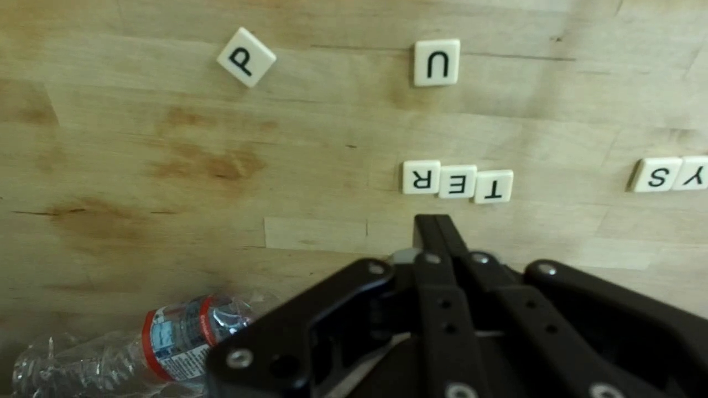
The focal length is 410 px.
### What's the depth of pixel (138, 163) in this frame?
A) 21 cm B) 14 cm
A

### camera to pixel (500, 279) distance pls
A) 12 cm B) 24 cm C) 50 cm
A

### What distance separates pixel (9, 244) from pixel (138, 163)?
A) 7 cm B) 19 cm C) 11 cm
C

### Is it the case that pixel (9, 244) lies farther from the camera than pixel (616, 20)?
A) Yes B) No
A

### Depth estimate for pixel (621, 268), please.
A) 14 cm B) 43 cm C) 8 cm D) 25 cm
D

